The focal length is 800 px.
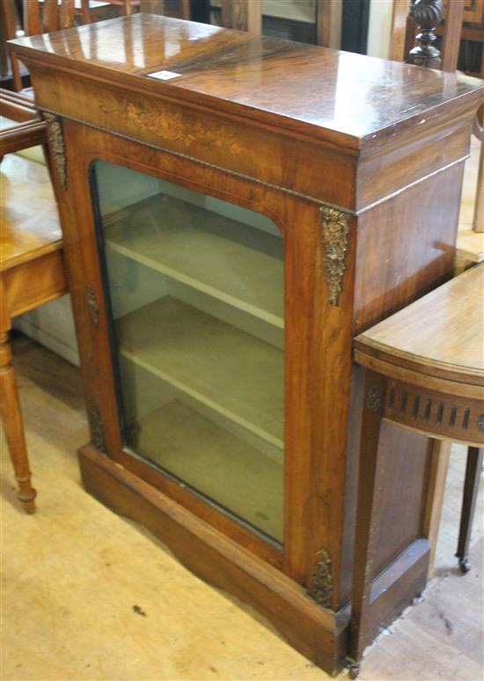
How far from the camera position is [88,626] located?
1612 mm

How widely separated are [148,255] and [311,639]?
2.55ft

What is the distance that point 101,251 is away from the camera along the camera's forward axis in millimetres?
1582

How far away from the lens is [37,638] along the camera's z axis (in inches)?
62.6

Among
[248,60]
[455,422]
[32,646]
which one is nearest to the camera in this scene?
[455,422]

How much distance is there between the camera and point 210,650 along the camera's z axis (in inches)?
61.0

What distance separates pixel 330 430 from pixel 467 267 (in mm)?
352

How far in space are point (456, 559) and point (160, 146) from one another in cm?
106

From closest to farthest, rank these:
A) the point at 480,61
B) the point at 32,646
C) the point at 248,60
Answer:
the point at 248,60 < the point at 32,646 < the point at 480,61

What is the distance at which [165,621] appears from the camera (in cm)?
162

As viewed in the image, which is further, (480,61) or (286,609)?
(480,61)

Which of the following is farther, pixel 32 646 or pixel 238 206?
pixel 32 646

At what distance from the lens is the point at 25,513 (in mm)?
1899

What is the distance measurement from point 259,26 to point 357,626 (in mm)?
1270

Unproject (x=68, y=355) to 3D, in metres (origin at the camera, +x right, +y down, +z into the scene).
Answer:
(-0.53, 0.04, 2.44)

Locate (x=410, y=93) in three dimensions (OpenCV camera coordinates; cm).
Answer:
(23, -34, 112)

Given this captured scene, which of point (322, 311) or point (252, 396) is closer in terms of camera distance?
point (322, 311)

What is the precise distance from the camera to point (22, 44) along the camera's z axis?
145 cm

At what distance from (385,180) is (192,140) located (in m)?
0.33

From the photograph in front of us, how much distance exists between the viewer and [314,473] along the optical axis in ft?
4.39

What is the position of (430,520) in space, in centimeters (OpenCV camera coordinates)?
(36, 35, 155)

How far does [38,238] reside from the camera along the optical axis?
1704 millimetres

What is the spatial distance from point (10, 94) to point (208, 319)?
2.92 feet
